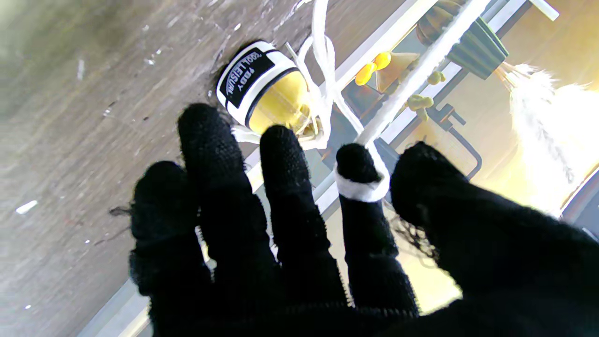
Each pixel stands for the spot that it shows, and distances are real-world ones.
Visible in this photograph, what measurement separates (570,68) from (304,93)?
675 millimetres

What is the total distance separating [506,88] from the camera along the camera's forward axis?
52.2cm

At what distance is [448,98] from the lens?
51.8cm

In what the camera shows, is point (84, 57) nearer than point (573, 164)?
Yes

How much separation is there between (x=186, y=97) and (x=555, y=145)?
2.376 feet

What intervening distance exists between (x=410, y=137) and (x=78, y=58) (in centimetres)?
52.3

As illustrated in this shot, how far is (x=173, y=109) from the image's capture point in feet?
0.596

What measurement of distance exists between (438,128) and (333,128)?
214mm

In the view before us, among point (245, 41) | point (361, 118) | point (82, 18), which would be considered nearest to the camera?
point (82, 18)

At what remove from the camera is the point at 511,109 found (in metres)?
0.525

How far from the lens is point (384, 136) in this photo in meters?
0.512

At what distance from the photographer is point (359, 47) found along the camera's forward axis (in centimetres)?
48.0

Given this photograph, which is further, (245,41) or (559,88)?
(559,88)

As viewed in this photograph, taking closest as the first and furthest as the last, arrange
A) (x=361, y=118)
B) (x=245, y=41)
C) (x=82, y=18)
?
(x=82, y=18)
(x=245, y=41)
(x=361, y=118)

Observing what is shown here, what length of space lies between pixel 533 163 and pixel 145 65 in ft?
2.309

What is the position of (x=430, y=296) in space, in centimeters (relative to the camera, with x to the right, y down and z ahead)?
(27.2, 25.2, 51.8)

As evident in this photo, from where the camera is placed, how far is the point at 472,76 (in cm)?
51.9

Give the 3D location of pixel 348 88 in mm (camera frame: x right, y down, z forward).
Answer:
(102, -169, 512)

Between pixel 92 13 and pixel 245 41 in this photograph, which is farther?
pixel 245 41

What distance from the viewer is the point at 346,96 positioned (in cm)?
51.1

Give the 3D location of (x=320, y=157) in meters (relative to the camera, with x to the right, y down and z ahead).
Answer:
(0.046, -0.031, 0.510)

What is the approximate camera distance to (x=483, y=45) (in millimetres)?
517

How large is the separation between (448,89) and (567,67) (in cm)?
26.8
